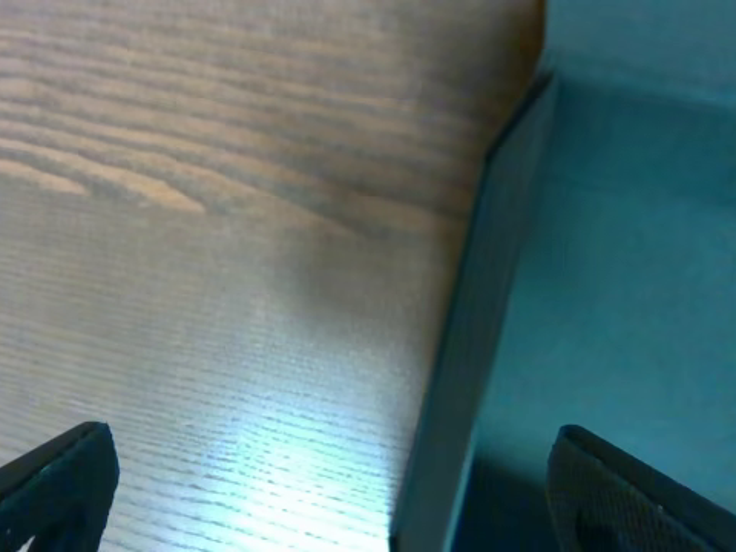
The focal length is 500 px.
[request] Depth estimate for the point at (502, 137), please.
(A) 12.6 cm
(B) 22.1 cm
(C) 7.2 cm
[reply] (B) 22.1 cm
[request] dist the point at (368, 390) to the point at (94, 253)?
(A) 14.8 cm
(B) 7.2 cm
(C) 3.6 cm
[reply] (A) 14.8 cm
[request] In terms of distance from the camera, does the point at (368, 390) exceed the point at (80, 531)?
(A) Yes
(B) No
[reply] (A) Yes
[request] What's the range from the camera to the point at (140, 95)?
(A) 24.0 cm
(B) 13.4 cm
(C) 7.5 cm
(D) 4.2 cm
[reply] (A) 24.0 cm
